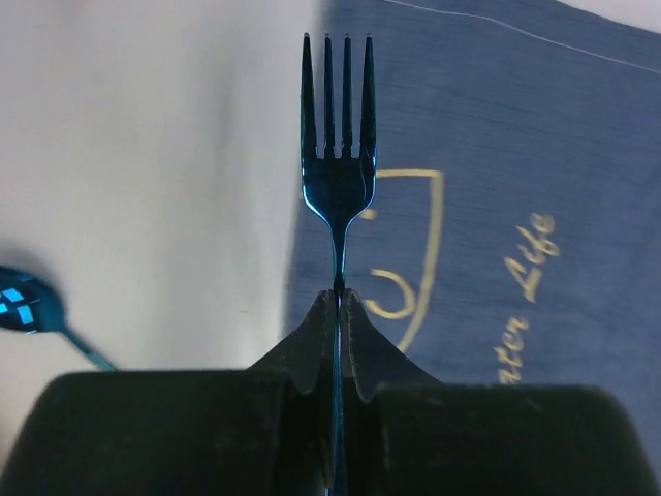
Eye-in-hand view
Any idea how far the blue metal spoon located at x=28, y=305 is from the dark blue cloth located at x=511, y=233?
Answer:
~0.297 m
